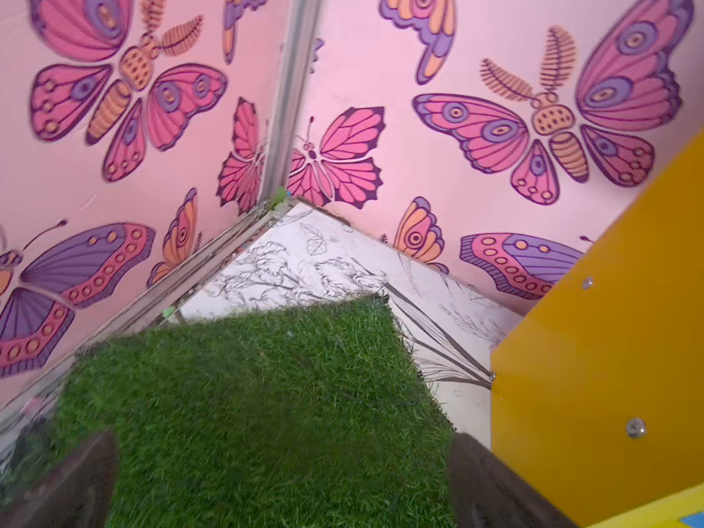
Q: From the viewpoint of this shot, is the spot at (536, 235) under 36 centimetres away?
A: no
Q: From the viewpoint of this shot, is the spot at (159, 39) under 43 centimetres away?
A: yes
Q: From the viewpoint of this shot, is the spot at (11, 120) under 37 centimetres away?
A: yes
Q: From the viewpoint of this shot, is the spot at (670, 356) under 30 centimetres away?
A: yes
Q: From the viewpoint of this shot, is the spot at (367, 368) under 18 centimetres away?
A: no
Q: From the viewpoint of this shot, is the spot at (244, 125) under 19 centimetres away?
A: no
